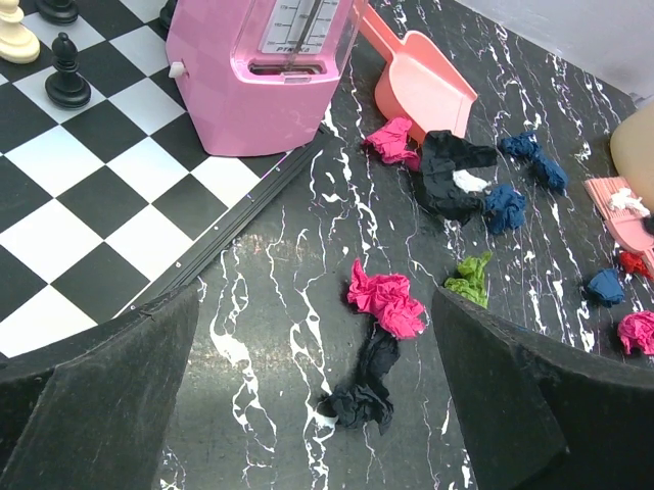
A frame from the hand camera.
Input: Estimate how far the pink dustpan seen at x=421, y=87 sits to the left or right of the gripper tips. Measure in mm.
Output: right: 119
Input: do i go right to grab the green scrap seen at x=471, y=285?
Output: Yep.
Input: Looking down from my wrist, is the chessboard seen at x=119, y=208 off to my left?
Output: Yep.
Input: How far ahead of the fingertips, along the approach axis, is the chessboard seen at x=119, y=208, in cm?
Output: 8.7
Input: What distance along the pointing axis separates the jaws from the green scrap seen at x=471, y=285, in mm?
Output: 123
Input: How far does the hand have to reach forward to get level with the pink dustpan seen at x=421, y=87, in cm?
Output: 35.9
